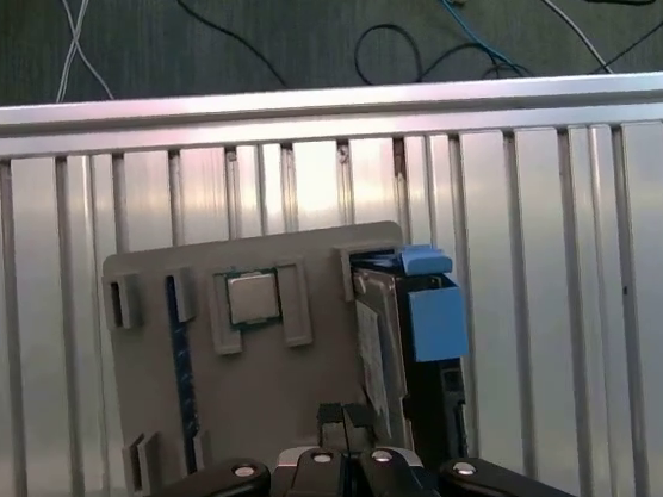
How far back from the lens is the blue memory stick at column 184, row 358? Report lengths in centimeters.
30.7 centimeters.
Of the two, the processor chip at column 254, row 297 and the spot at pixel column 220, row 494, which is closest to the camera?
The spot at pixel column 220, row 494.
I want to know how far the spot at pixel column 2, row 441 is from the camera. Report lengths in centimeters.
32.1 centimeters.
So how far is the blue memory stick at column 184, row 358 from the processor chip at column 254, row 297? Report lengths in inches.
2.4 inches.
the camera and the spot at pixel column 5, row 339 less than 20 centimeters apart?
Nope.
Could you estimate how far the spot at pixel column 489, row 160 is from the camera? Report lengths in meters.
0.344 meters.
